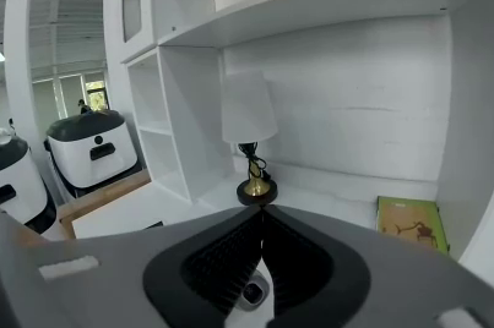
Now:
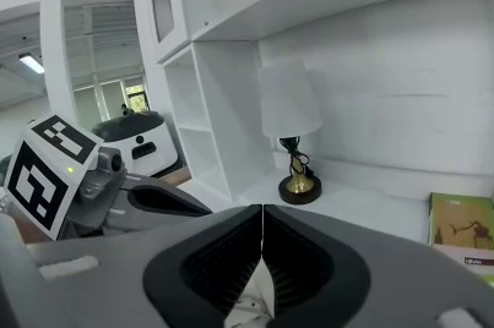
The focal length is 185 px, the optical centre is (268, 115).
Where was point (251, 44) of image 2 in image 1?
[217, 51]
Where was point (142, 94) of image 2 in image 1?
[102, 91]
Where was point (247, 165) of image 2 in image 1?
[206, 169]
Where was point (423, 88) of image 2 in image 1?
[371, 103]
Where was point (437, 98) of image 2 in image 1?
[383, 112]
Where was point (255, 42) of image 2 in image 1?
[220, 49]
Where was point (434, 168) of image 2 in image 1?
[381, 174]
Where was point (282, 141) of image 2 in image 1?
[241, 146]
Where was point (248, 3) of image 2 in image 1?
[216, 15]
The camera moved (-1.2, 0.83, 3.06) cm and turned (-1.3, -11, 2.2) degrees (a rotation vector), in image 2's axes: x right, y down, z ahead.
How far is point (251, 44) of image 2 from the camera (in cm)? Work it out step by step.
Same point in image 1: (217, 51)
Lens distortion: small
With the camera's turn undone = (217, 51) rotated by (1.3, 11, -2.2) degrees = (251, 50)
Disparity in y = 50 - 44 = 6 px, too small to triangulate
Depth by eye ≈ 62.2 cm
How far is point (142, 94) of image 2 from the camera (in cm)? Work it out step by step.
Same point in image 1: (102, 91)
Lens distortion: too large to triangulate
Depth by eye ≈ 395.5 cm
